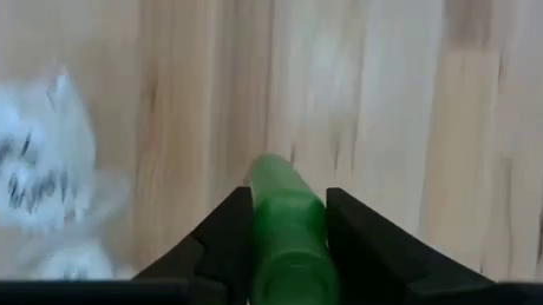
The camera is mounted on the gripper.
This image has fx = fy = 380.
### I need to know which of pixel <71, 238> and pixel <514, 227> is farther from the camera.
pixel <514, 227>

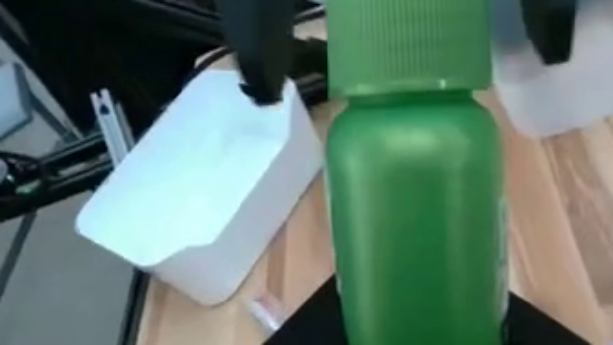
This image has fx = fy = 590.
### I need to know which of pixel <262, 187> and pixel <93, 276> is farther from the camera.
pixel <93, 276>

